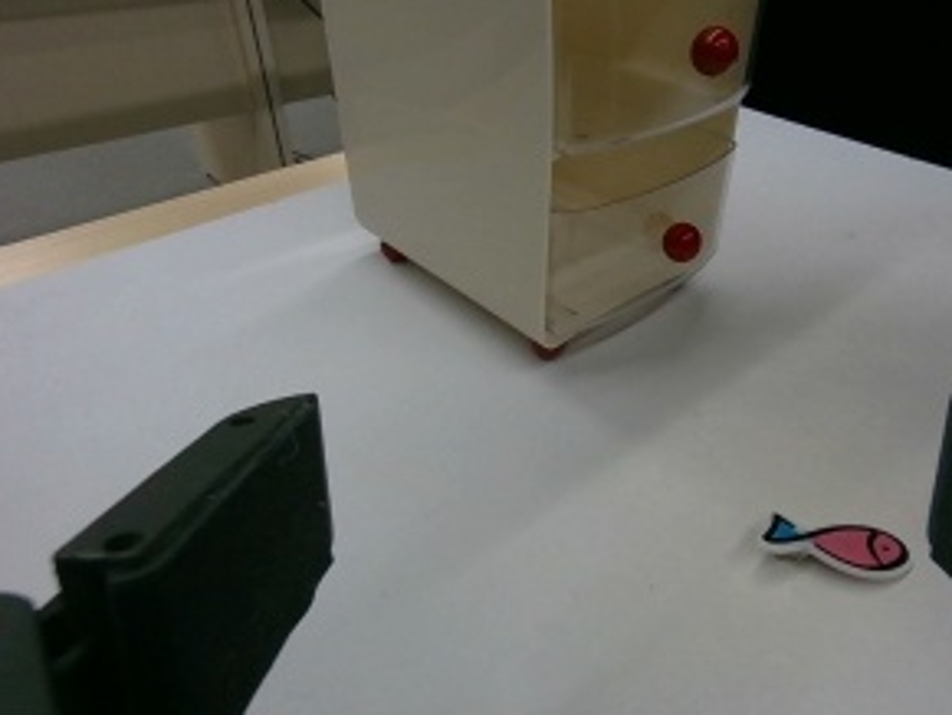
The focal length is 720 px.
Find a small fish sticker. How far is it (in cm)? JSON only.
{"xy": [861, 549], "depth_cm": 24.5}
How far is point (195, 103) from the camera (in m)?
1.499
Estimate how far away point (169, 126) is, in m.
1.485
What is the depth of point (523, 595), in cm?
23.4
